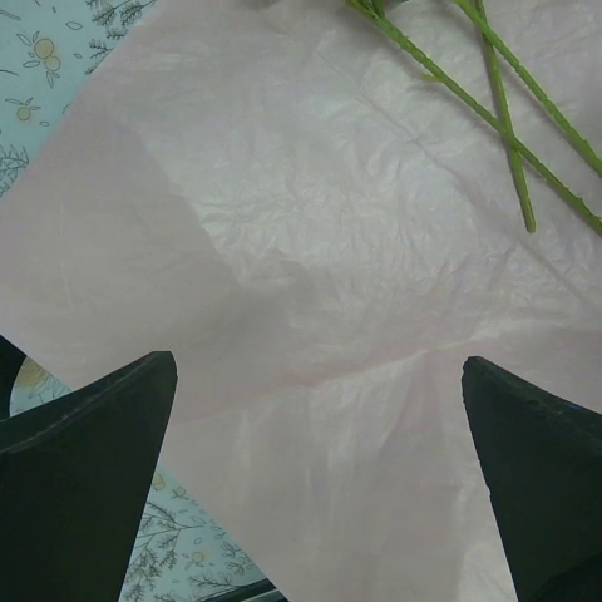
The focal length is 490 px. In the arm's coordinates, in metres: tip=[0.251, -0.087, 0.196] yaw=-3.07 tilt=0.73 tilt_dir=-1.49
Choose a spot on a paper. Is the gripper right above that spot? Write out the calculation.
Paper: pixel (257, 201)
Where the gripper would land: (320, 295)
Gap right in the image ≈ -0.040 m
Gap up in the image ≈ 0.059 m
Image right, in the arm's axes = (cos(yaw), sin(yaw)) = (cos(-3.07), sin(-3.07)) = (-0.997, -0.072)
Image up, in the arm's axes = (-sin(yaw), cos(yaw)) = (0.072, -0.997)
Move = gap right · image right + gap up · image up = -0.040 · (-0.997, -0.072) + 0.059 · (0.072, -0.997) = (0.044, -0.056) m
Target = tip + move = (0.251, -0.087) + (0.044, -0.056) = (0.295, -0.143) m
Length of the move = √(0.044² + (-0.056)²) = 0.071 m
Lined up (within 0.02 m)? 0.071 ≥ 0.02, so no
